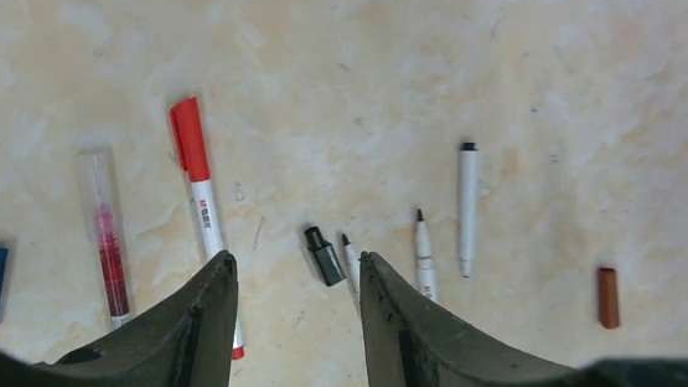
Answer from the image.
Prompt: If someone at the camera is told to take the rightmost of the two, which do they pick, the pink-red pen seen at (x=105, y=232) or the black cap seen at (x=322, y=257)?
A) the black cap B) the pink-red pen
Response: A)

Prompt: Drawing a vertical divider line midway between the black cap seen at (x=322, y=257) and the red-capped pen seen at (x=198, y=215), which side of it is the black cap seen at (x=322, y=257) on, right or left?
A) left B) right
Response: B)

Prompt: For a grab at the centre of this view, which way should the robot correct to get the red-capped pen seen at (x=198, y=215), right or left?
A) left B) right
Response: A)

